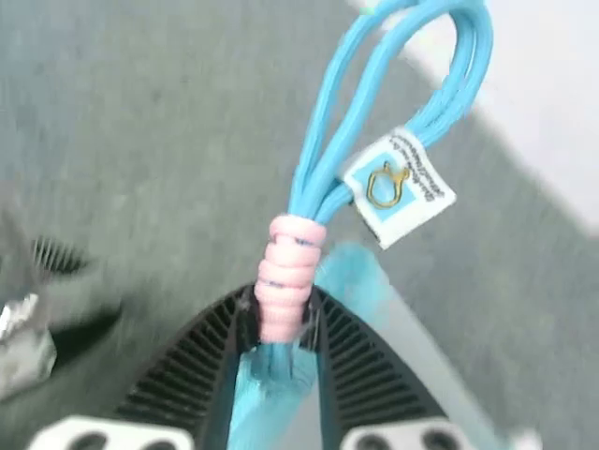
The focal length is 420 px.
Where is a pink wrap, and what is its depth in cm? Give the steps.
Location: (285, 272)
Edges: (266, 342), (301, 217)
Size in the image = sqrt((301 - 266)^2 + (342 - 217)^2) = 130 px
Real size ≈ 3.8 cm
Distance from the camera = focal length * real size / size in the image = 420 * 3.8 / 130 = 12.3 cm
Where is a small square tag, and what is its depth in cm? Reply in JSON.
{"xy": [397, 187], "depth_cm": 12.4}
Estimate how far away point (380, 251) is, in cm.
34.3
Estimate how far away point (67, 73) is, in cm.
34.1
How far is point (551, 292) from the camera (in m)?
0.367
